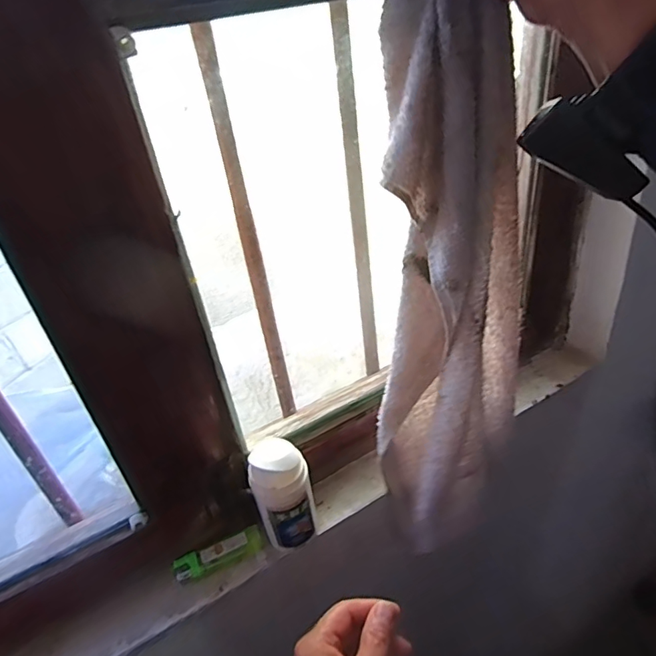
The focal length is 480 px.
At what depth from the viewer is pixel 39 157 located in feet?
0.85

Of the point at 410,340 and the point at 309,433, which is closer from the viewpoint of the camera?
the point at 410,340

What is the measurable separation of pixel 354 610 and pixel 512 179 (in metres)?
0.35

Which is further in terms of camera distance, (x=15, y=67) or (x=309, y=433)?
(x=309, y=433)

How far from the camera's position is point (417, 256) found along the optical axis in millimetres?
380

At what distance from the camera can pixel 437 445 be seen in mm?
424

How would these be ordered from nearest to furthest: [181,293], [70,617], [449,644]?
[181,293] < [70,617] < [449,644]

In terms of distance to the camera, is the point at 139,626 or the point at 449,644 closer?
the point at 139,626

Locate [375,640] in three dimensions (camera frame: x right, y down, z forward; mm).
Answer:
(32, 215, 333)

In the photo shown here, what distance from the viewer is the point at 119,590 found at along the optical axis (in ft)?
1.40

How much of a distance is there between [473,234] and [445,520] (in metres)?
0.29

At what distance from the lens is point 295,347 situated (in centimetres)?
55.6

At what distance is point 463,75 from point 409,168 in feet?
0.20

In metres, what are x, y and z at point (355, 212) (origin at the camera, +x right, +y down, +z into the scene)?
(0.026, -0.108, 0.451)

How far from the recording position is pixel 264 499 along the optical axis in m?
0.39

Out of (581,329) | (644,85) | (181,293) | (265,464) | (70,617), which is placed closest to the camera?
(644,85)

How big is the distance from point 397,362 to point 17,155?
0.31 meters

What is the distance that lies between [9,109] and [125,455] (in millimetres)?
244

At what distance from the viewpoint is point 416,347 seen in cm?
41.9

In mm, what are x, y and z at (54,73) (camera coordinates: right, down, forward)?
(-140, -130, 247)

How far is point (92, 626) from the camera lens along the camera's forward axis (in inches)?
16.04

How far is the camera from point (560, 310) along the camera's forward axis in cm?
60.0

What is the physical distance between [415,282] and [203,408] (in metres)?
0.20
